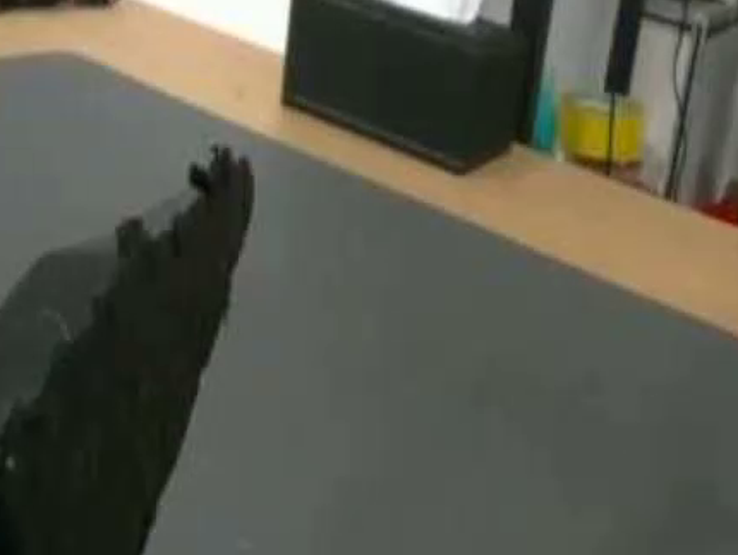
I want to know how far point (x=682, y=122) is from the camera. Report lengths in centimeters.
194 centimeters
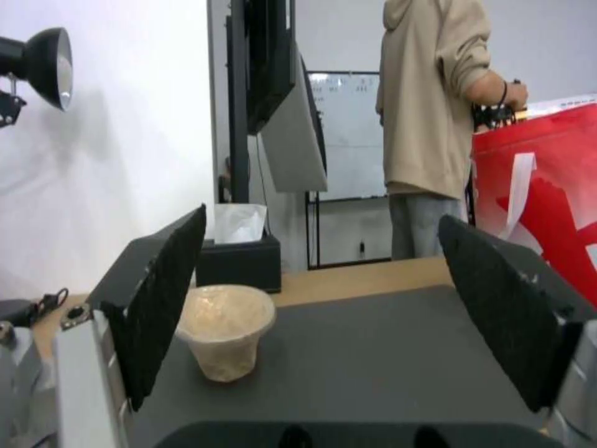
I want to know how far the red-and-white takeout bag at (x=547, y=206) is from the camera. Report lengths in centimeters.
48 centimeters
